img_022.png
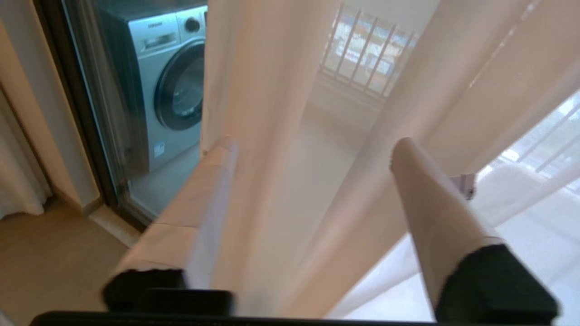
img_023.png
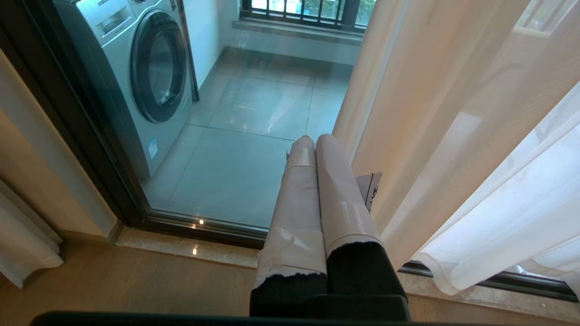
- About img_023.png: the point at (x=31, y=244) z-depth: 3.3 feet.
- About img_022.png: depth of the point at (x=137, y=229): 4.2 feet.
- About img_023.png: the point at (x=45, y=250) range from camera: 3.5 feet.
